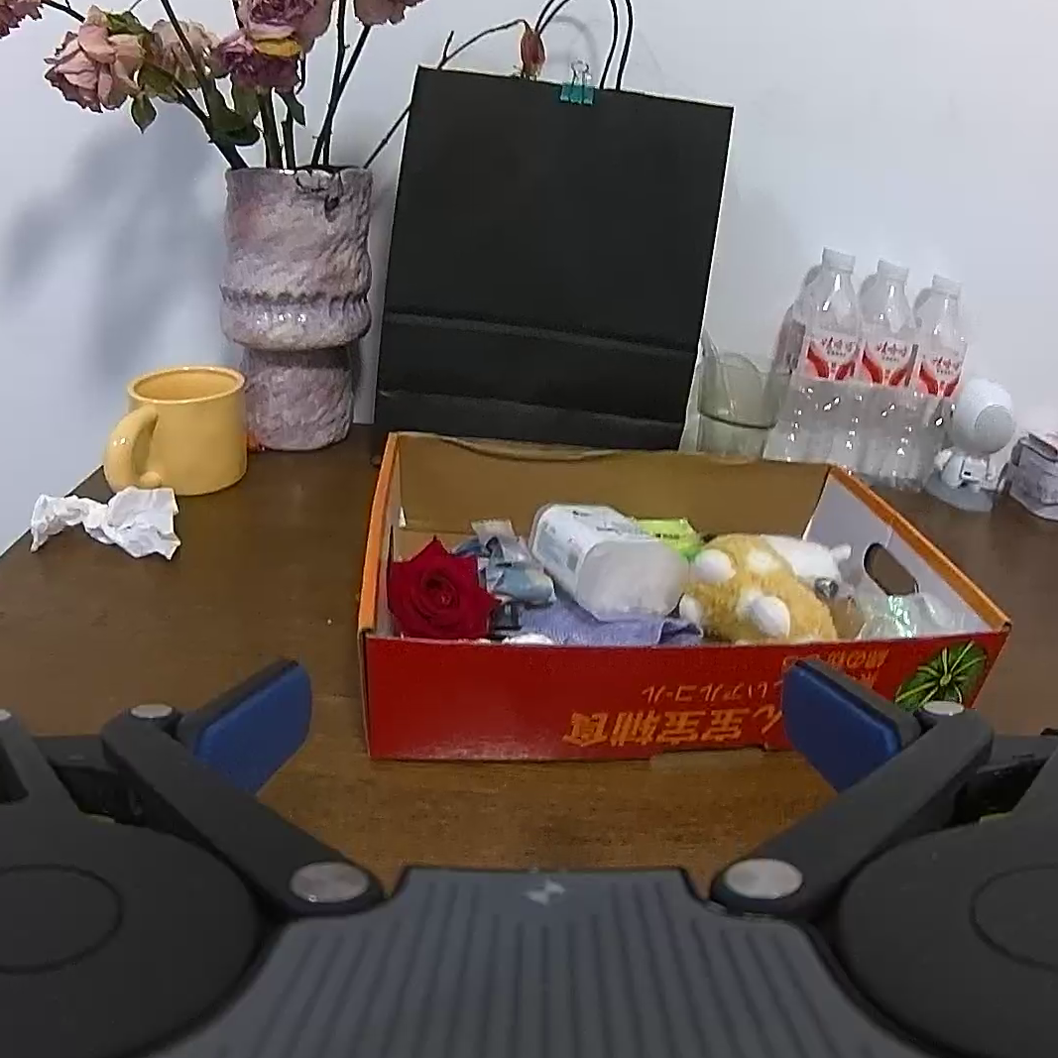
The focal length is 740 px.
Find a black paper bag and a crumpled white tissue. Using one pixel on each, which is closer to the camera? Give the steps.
Black paper bag: pixel (541, 257), depth ≈ 55.5 cm
Crumpled white tissue: pixel (107, 520), depth ≈ 43.3 cm
Comparison: 43.3 < 55.5
Closer to the camera: crumpled white tissue
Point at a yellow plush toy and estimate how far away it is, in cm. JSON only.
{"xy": [761, 596], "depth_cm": 38.4}
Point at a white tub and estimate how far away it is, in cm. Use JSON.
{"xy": [608, 561], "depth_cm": 41.7}
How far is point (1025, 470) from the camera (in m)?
0.722
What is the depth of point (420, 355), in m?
0.578
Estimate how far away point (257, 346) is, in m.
0.557
